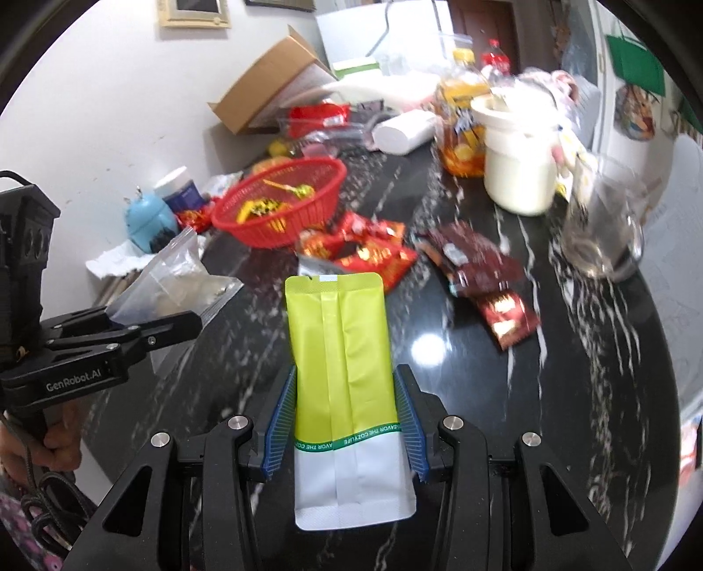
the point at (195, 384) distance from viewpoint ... 8.4 in
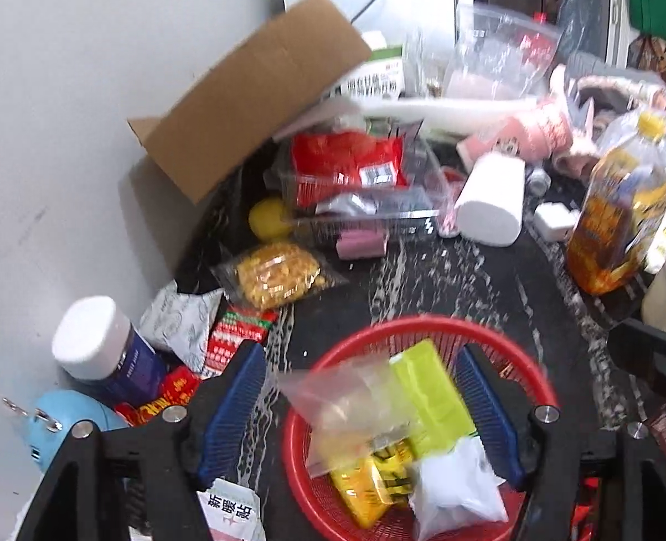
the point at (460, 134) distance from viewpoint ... 19.0 in
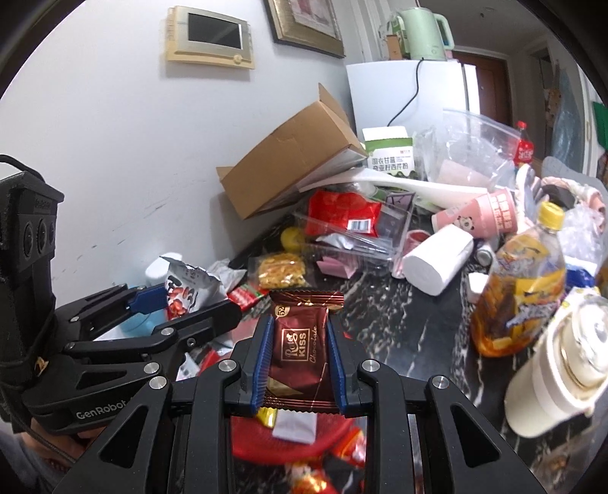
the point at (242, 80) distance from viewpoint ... 16.8 in
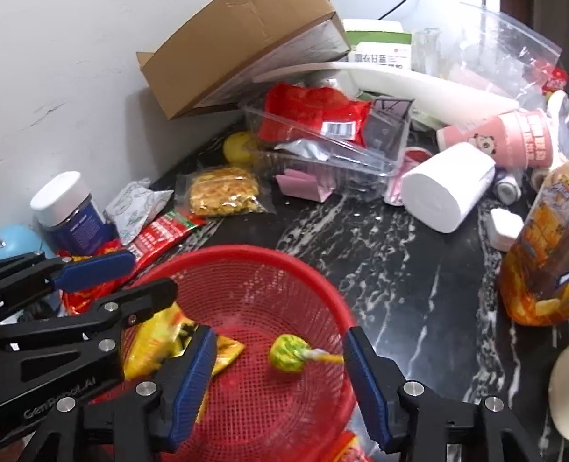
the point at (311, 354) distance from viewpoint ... 6.4 in
